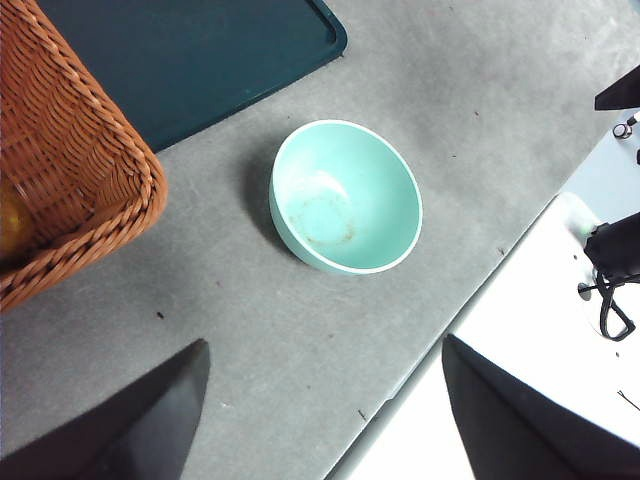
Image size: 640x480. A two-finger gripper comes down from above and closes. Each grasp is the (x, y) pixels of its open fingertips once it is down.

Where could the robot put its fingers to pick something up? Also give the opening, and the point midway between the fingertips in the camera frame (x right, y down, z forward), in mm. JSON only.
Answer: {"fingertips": [[350, 218], [425, 228]], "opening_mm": 70, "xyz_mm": [49, -13, 362]}

